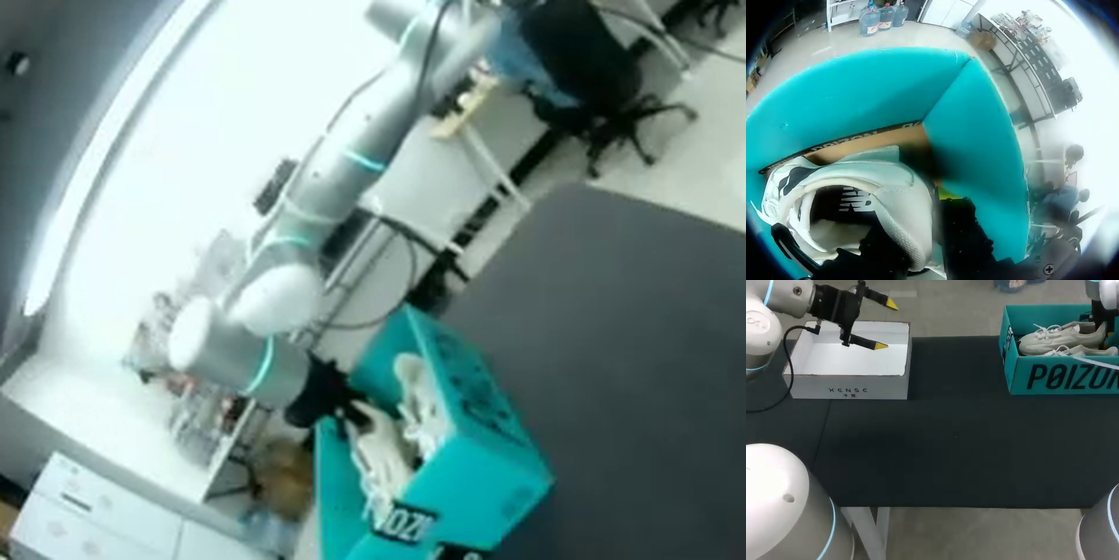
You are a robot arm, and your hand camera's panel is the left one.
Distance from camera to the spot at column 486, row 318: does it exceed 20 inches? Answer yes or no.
Yes

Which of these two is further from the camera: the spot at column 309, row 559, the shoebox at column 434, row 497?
It would be the spot at column 309, row 559.

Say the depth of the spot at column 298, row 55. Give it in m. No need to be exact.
Maybe 2.99 meters.

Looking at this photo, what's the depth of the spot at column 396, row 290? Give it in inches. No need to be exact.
Roughly 138 inches.

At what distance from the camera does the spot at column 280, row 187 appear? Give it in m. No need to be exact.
About 2.85 meters.

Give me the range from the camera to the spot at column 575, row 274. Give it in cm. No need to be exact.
About 75 centimeters.

